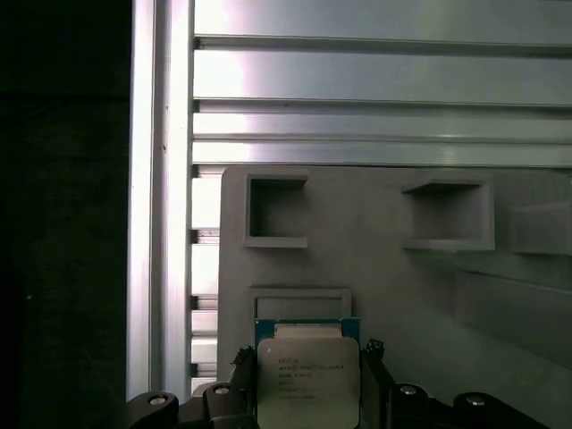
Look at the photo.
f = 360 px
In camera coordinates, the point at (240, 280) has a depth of 21 cm.
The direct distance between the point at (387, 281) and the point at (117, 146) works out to 102 cm.
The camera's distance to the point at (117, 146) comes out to 104 cm.
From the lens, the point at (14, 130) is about 103 cm away.
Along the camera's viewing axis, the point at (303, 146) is 22 cm out.
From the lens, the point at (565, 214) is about 18 cm away.
